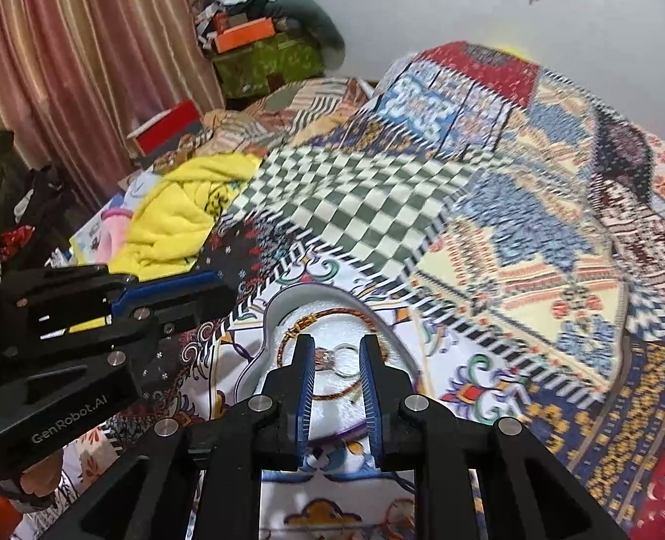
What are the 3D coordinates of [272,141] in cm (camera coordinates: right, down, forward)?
(-15.8, -33.7, 74.3)

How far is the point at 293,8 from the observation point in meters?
1.027

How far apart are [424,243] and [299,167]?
0.190m

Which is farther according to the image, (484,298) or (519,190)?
(519,190)

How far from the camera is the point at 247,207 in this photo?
1.095ft

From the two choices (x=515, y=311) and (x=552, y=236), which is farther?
(x=552, y=236)

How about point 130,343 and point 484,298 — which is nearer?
point 130,343

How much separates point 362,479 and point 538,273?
175mm

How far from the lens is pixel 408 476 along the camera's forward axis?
0.463 ft

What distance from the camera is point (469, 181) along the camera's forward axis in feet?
0.801

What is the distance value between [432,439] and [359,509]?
0.116 meters

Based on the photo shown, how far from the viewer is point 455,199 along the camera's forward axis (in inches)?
8.80

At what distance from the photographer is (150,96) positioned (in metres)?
1.256

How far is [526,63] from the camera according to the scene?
0.442m

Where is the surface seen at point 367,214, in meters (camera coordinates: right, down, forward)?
(0.028, -0.044, 0.241)

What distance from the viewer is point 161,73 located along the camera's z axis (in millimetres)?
1212

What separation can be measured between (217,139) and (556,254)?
2.662ft

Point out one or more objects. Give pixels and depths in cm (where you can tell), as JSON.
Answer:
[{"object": "red-and-gold braided bracelet", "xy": [336, 311]}, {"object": "white heart-shaped tray", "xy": [302, 294], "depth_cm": 19.0}, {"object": "metal ring", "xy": [325, 357]}]
